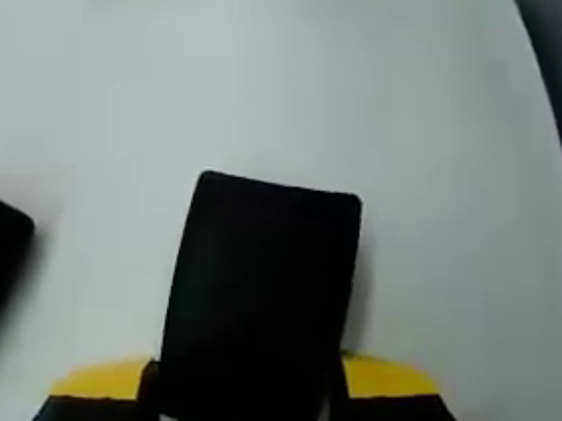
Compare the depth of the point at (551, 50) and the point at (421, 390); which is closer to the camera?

the point at (421, 390)

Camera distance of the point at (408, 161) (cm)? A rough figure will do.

16 cm

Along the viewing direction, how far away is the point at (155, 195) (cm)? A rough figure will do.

15 cm

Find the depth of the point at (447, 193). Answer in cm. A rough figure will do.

15 cm

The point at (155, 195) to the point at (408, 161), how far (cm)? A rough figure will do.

10 cm

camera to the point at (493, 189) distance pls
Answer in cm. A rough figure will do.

15 cm

